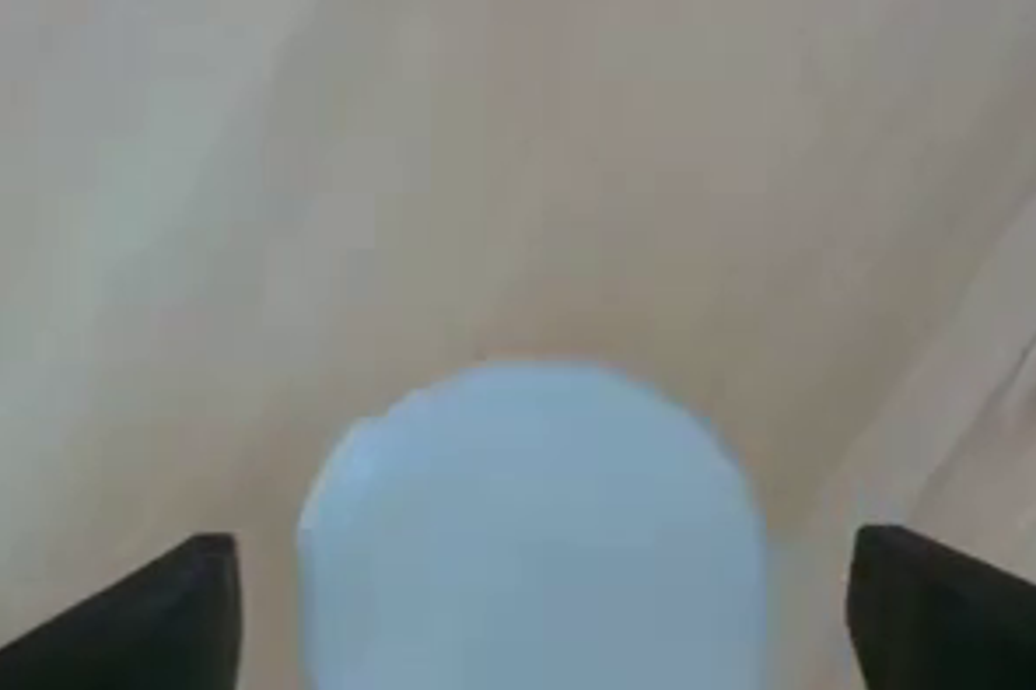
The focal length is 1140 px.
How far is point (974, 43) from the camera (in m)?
0.17
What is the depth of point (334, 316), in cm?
17.2
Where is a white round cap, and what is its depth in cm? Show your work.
Pixel: (526, 527)
Opposite edges: (306, 595), (764, 595)
Size in pixels = 764 − 306 = 458 px
Real size ≈ 4.3 cm
Depth = focal length × real size ÷ size in pixels = 1140 × 4.3 ÷ 458 = 10.7 cm
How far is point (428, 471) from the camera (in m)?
0.11
